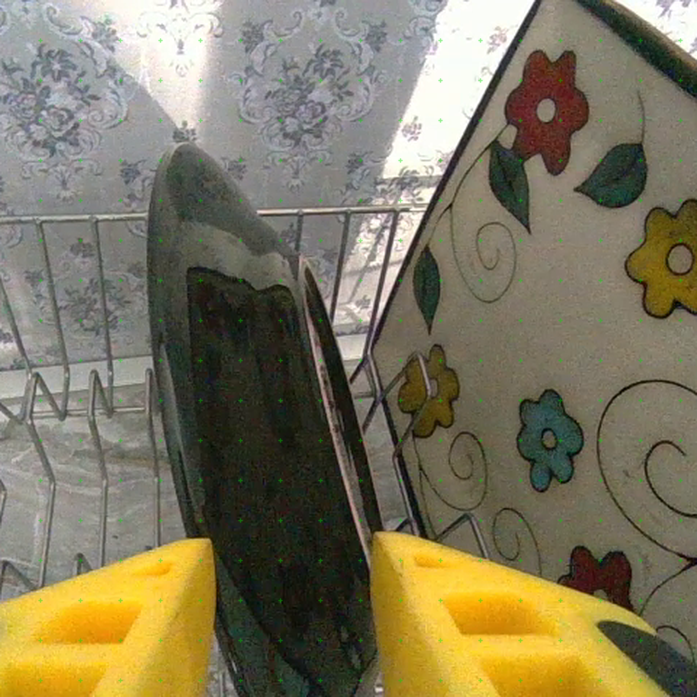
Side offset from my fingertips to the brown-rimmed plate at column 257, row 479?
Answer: 0.7 centimeters left.
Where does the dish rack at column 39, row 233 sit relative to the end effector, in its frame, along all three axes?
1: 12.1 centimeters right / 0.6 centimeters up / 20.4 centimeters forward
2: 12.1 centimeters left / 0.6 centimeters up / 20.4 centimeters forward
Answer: 2
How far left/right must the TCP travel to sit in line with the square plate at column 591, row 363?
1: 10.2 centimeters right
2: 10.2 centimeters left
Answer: 1
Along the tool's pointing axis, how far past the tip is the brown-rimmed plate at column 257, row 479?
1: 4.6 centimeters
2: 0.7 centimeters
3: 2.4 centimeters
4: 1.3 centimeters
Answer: 3
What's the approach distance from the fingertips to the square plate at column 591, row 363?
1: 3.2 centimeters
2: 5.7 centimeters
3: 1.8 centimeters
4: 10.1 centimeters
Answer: 4
